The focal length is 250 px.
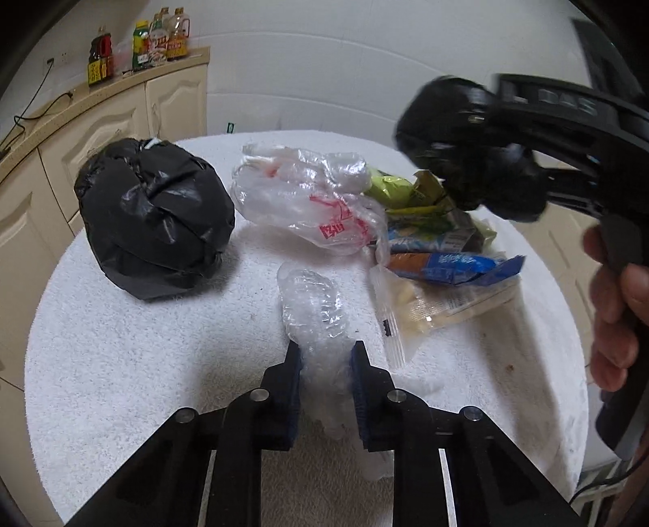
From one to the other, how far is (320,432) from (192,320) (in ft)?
0.298

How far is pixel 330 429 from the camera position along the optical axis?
0.102m

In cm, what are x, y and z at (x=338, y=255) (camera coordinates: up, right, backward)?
(1.9, 1.2, -18.4)

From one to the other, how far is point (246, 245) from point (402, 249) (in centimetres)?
10.6

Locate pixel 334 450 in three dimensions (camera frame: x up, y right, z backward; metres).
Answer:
(-0.080, 0.005, -0.099)

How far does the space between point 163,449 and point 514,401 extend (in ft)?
0.671

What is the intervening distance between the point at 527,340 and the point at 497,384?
0.236 feet

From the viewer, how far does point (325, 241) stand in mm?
146

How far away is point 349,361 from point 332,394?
0.054ft

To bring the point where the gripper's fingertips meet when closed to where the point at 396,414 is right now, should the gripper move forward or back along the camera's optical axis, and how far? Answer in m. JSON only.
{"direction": "back", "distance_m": 0.061}

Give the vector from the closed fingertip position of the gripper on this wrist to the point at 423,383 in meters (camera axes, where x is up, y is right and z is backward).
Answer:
(-0.026, 0.059, -0.001)

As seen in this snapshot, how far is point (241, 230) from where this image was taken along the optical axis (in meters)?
0.178

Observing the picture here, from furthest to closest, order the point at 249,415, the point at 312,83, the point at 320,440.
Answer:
the point at 312,83 > the point at 320,440 > the point at 249,415

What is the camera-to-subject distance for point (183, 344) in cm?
11.8

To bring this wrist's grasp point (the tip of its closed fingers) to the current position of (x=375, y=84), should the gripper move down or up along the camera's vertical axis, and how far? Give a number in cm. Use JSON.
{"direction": "up", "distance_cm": 69.1}

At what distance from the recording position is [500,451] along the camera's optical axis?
47 millimetres

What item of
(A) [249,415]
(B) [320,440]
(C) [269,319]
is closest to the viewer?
(A) [249,415]

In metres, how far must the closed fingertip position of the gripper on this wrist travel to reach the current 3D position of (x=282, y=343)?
0.022

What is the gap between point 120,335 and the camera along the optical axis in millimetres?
109

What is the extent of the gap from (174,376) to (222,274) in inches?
2.80

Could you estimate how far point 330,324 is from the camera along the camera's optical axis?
118 mm

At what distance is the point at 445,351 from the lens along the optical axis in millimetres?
148

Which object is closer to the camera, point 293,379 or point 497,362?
point 293,379

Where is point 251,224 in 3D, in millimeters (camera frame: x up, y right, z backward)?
(43, -55, -184)

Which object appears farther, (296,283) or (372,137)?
(372,137)

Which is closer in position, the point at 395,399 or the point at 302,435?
the point at 395,399

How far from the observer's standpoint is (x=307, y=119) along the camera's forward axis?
79.7 centimetres
